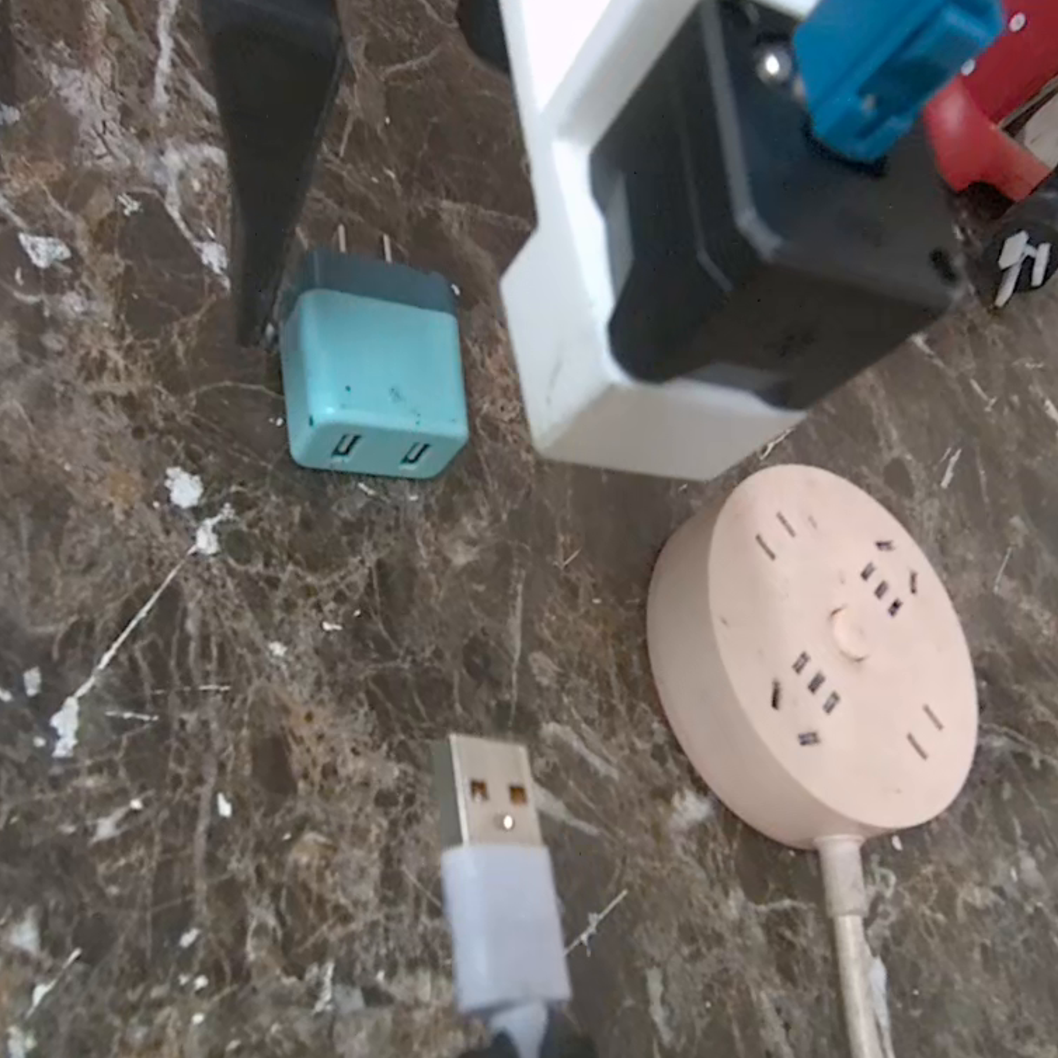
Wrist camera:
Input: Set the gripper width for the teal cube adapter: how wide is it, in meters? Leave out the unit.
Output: 0.043
